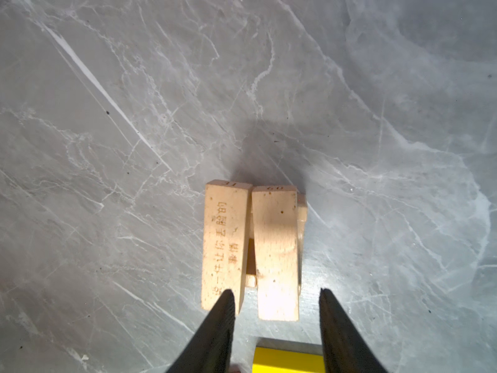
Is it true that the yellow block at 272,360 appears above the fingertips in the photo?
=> No.
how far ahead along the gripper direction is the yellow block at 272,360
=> 3.0 centimetres along the approach axis.
